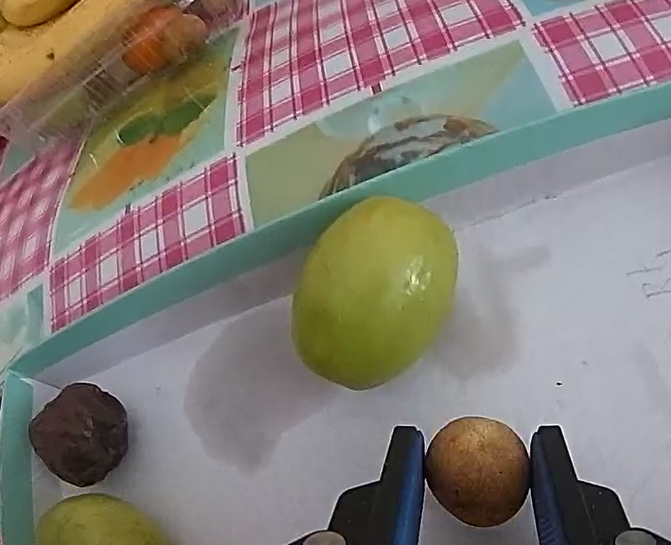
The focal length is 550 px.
Between the spot at (233, 73) and the spot at (199, 414), what's closest to the camera?
spot at (199, 414)
What distance is the small brown round fruit near (479, 471) from the camera at? Use centimetres.
11
how far away is the spot at (319, 391) from the camera in this shot
Use centimetres.
16
Distance of the green guava near (374, 305) from the lens? Use centimetres.
13
does the spot at (533, 487) exceed 30 cm in distance from the camera
no
distance camera the spot at (575, 89)
Use centimetres.
16
